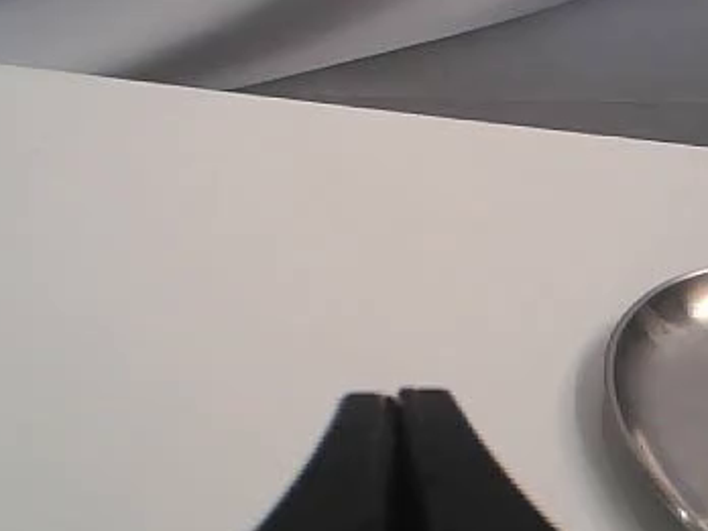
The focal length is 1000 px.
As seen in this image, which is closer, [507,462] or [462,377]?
[507,462]

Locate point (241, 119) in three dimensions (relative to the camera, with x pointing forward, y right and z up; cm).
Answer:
(68.1, -7.7, 10.0)

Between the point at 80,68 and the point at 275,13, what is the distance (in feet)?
0.824

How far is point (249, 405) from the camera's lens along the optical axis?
425mm

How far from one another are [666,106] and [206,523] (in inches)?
35.84

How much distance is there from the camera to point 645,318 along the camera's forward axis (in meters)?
0.467

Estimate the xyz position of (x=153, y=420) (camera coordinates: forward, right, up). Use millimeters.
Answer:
(416, -82, -63)

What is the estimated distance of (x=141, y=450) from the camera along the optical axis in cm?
39.9

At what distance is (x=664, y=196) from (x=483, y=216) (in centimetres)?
11.9

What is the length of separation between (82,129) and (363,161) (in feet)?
0.606

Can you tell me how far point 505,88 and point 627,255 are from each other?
2.100 feet

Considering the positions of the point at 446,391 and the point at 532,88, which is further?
the point at 532,88

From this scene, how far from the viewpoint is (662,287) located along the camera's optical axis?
1.591 feet

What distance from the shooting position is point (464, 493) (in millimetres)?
91

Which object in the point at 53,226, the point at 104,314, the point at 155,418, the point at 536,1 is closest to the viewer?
the point at 155,418

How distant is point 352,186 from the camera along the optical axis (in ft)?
1.975

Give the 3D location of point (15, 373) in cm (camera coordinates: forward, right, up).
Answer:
(43.9, -14.5, -4.6)

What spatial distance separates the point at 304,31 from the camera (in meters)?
1.145

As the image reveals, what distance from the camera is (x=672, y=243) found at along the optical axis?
557mm

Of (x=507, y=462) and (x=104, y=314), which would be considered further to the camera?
(x=104, y=314)

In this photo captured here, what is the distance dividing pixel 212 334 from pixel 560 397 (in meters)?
0.160

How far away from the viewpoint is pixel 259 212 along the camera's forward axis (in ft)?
1.863

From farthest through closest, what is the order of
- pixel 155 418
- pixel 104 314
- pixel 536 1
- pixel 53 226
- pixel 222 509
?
pixel 536 1, pixel 53 226, pixel 104 314, pixel 155 418, pixel 222 509
